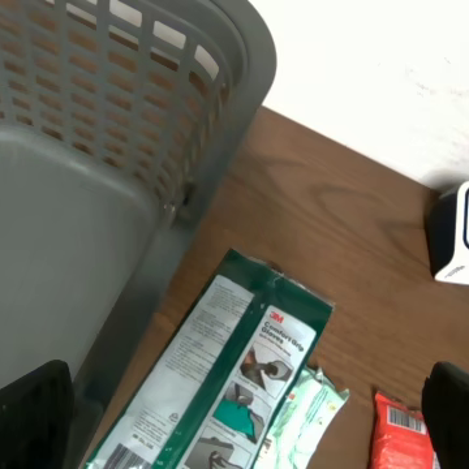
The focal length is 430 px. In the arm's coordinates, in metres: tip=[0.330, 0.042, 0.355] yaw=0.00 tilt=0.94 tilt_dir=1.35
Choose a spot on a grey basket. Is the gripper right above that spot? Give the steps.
Grey basket: pixel (21, 196)
Spot straight below the gripper: (133, 425)
Offset right in the picture ≈ -0.141 m
Offset up in the picture ≈ 0.213 m
Picture right, in the arm's axes = (cos(yaw), sin(yaw)) = (cos(0.00), sin(0.00)) = (1.000, 0.000)
Picture up, in the arm's axes = (-sin(yaw), cos(yaw)) = (0.000, 1.000)
Move = offset right · picture right + offset up · picture up = -0.141 · (1.000, 0.000) + 0.213 · (0.000, 1.000) = (-0.141, 0.213) m
New position = tip + move = (0.330, 0.042) + (-0.141, 0.213) = (0.189, 0.255) m
Length of the move = √((-0.141)² + 0.213²) = 0.255 m
Lined up (within 0.02 m)? 0.255 ≥ 0.02, so no
